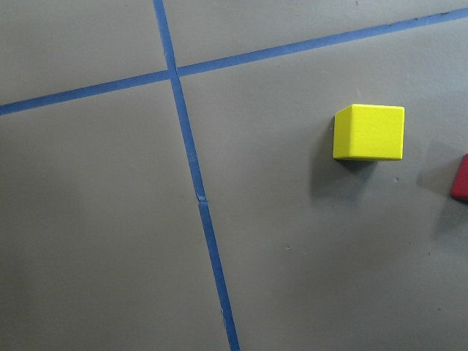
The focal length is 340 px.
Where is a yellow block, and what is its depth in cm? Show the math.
Location: (368, 129)
Endpoints: (334, 131), (403, 134)
Size in pixels = sqrt((403 - 334)^2 + (134 - 131)^2) = 69 px
Physical size: about 6.3 cm
Distance from the camera = focal length * physical size / size in pixels = 340 * 6.3 / 69 = 31.0 cm
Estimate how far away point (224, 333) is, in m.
0.352
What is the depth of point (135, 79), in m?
0.351
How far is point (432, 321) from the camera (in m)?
0.361
